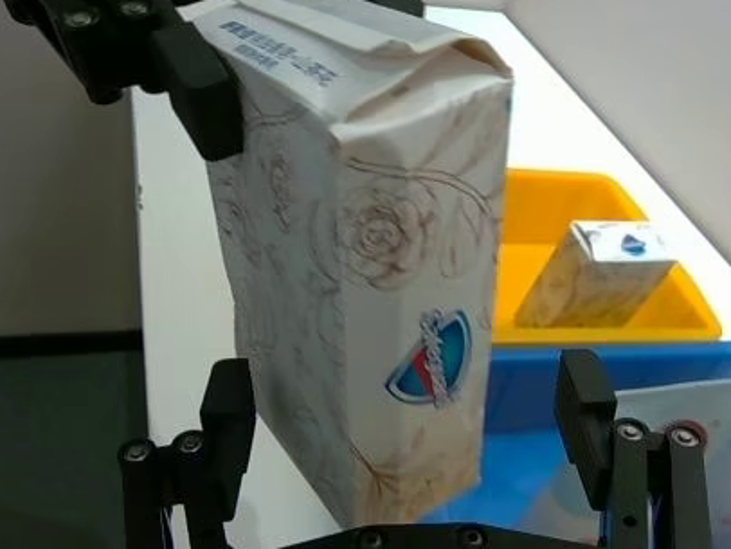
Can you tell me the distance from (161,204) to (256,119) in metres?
0.44

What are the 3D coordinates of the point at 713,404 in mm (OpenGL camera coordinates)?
(119, -44, -237)

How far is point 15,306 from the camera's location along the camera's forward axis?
1230 mm

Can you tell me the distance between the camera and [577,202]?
0.55 m

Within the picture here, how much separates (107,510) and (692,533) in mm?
1106

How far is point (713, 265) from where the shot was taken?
24.50 inches

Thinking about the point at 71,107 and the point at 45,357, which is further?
the point at 45,357

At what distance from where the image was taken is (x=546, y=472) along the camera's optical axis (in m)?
0.41

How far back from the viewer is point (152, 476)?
0.15m

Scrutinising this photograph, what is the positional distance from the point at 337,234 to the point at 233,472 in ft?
0.23

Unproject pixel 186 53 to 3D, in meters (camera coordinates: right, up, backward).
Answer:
(-0.034, 0.042, -0.135)

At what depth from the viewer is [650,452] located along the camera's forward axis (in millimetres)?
148

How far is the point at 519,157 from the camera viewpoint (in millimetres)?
705

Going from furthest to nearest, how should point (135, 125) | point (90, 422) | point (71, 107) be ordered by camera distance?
point (90, 422), point (71, 107), point (135, 125)

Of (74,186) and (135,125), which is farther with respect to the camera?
(74,186)

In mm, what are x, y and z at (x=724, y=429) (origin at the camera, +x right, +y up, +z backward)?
(130, -56, -250)

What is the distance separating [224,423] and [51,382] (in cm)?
122.3

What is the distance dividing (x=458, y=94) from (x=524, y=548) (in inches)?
2.97

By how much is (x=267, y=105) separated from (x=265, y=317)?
0.197ft

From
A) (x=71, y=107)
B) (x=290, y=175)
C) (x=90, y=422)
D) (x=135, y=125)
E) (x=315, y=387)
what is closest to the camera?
(x=290, y=175)

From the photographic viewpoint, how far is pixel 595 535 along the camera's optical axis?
263mm

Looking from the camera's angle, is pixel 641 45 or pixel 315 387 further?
pixel 641 45

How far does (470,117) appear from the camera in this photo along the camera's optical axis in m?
0.11
